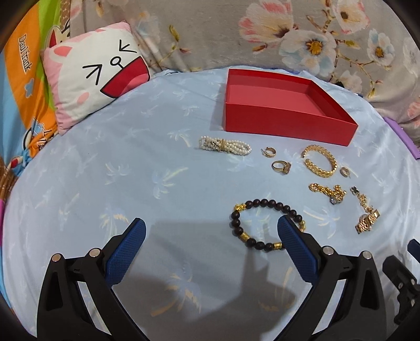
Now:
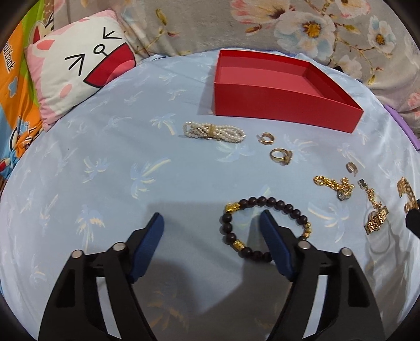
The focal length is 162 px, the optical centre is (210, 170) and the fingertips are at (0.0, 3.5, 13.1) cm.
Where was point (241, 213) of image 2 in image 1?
[247, 212]
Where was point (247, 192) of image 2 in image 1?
[252, 195]
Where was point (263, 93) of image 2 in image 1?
[268, 113]
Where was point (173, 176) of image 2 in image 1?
[190, 181]
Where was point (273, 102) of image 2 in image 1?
[276, 121]
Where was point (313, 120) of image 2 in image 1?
[311, 135]
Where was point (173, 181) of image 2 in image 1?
[190, 186]
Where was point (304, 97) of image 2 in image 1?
[304, 116]
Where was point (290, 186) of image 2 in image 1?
[288, 191]
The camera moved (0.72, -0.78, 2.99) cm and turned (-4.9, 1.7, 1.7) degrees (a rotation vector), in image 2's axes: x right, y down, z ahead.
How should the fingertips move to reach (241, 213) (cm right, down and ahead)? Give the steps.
In image 1: (247, 212)
Lens distortion: small
Without the rotation = (247, 212) rotated by (4.9, -1.7, -1.7) degrees = (242, 196)
Shift in y = 196 - 213 = -17 px
Pixels from centre = 196 - 170 = 26 px
Depth = (focal length · move down - pixels from centre · move ahead) / shift = (162 · (-0.78) - 26 · 2.99) / (-17) = (-126.36 - 77.74) / (-17) = -204.1 / (-17) = 12.0 cm
Right of the camera ≈ 2.4 cm
Down from the camera ≈ 3.3 cm
Offset = (right, down, depth) - fingertips = (2.4, 3.3, 12.0) - (0.0, 3.5, 13.1) = (2.4, -0.2, -1.1) cm
Would the fingertips close on that exact spot? maybe
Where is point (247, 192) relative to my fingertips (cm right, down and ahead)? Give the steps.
In image 1: (252, 195)
Lens distortion: small
Without the rotation = (252, 195) rotated by (4.9, -1.7, -1.7) degrees = (247, 180)
Shift in y = 180 - 192 = -12 px
Pixels from centre = 180 - 170 = 10 px
Depth = (focal length · move down - pixels from centre · move ahead) / shift = (162 · (-0.78) - 10 · 2.99) / (-12) = (-126.36 - 29.9) / (-12) = -156.26 / (-12) = 13.0 cm
Right of the camera ≈ 3.1 cm
Down from the camera ≈ 1.9 cm
Offset = (right, down, depth) - fingertips = (3.1, 1.9, 13.0) - (0.0, 3.5, 13.1) = (3.1, -1.6, -0.1) cm
Would the fingertips close on that exact spot? maybe
